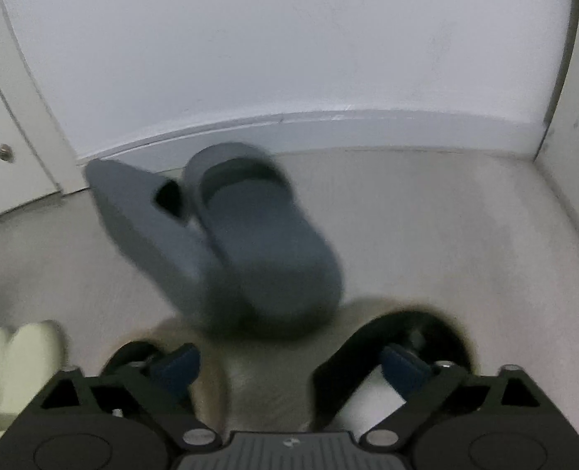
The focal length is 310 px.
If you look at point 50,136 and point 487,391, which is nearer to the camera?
point 487,391

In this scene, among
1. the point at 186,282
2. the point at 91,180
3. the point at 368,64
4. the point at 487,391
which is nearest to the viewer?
the point at 487,391

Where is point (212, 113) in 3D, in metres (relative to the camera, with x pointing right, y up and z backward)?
(-0.098, 0.157, -0.368)

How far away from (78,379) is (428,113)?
44.2cm

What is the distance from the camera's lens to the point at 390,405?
20.6cm

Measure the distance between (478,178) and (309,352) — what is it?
1.134 ft

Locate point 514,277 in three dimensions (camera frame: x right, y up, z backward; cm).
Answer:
(24.6, -4.1, -27.2)

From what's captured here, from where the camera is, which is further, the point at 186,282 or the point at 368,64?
the point at 368,64

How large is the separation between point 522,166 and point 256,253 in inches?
17.77

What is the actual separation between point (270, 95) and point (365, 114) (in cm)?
12.4

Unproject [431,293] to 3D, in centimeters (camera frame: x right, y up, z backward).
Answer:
(13.5, -5.4, -26.9)

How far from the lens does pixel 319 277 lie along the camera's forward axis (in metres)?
0.283

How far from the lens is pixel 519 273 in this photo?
0.902 feet

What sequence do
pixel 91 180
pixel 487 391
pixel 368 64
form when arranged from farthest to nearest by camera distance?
pixel 368 64, pixel 91 180, pixel 487 391

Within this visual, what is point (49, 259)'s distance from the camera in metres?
0.332

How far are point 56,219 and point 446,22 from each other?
60.7 cm

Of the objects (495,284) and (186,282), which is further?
(495,284)

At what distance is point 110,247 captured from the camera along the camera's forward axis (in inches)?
13.18

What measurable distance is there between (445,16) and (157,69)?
350mm

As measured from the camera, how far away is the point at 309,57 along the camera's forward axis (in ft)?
1.052

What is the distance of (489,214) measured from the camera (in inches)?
13.23

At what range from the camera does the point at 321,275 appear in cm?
28.5

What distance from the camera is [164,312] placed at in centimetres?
27.3
